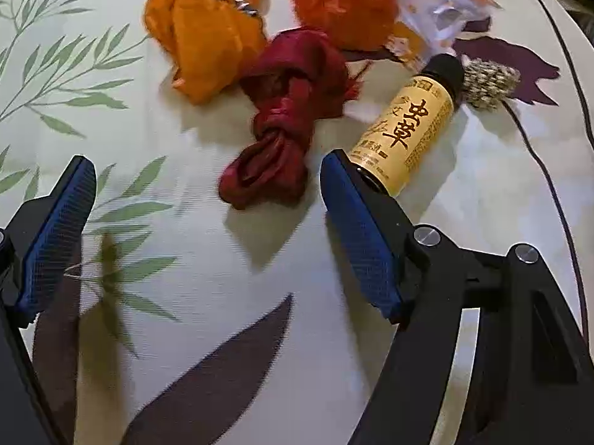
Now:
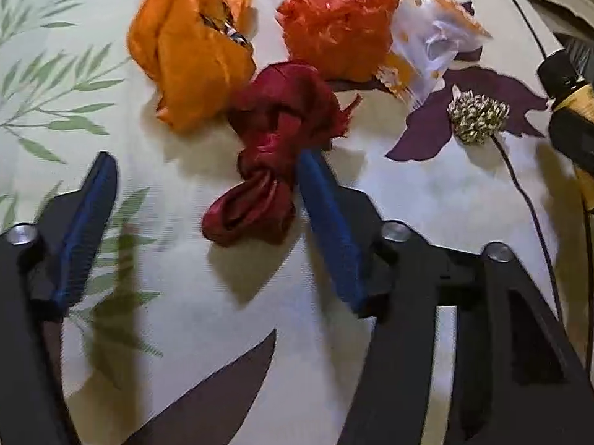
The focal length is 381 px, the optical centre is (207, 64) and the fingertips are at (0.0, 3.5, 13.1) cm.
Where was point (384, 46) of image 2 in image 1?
[391, 15]
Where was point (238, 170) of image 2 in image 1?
[252, 133]
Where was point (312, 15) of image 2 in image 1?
out of view
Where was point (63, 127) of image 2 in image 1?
[83, 103]
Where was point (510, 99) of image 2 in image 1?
[520, 66]
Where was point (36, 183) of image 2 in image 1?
[57, 157]
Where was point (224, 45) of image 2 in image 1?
[235, 16]
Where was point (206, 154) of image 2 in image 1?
[223, 122]
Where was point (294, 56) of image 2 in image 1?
[304, 24]
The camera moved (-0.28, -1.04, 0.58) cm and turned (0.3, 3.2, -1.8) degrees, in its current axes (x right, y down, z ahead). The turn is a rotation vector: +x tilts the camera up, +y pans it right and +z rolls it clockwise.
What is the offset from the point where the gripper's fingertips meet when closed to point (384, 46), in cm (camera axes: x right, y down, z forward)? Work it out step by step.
Same point in image 1: (391, 15)
Lens distortion: too large to triangulate
Estimated depth ≈ 15.2 cm
Right of the camera ≈ 7.7 cm
Down from the camera ≈ -0.8 cm
From the fingertips = (right, down, depth) − fingertips = (7.7, -0.8, 15.2) − (0.0, 3.5, 13.1) = (7.7, -4.3, 2.1) cm
Is that point where the fingertips would close? no
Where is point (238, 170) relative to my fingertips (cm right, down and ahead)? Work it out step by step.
Same point in image 1: (252, 133)
Lens distortion: small
Without the rotation = (252, 133) rotated by (-0.3, -3.2, 1.8) degrees = (228, 136)
Disparity in y = 136 − 170 = -34 px
Pixels from centre = 136 − 64 = 72 px
Depth = (focal length × move down − pixels from centre × move ahead) ÷ disparity = (381 × (-1.04) − 72 × 0.58) ÷ (-34) = (-396.24 − 41.76) ÷ (-34) = -438 ÷ (-34) = 12.9 cm
Right of the camera = (x − centre x) × depth ÷ focal length = (238 − 207) × 12.9 ÷ 381 = 1.0 cm
Down from the camera = (y − centre y) × depth ÷ focal length = (170 − 64) × 12.9 ÷ 381 = 3.6 cm
From the fingertips = (right, down, depth) − fingertips = (1.0, 3.6, 12.9) − (0.0, 3.5, 13.1) = (1.0, 0.1, -0.2) cm
Is that point where the fingertips would close? yes
